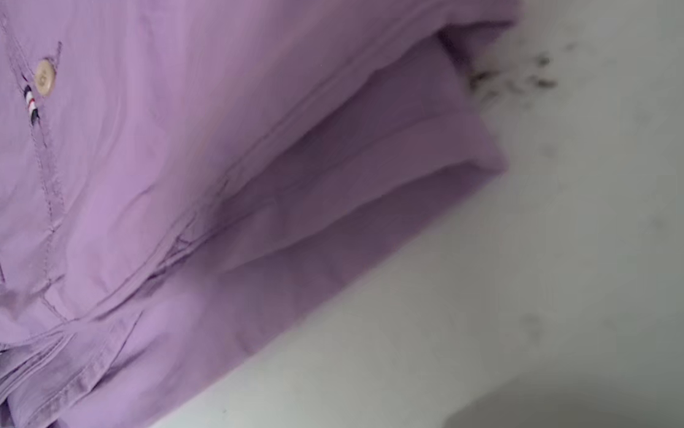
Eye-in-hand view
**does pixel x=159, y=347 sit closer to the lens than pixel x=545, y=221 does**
nope

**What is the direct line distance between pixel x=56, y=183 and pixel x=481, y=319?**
~6.6 inches

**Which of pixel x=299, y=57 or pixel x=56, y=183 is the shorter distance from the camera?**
pixel x=299, y=57

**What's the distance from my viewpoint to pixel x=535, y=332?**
~3.6 inches

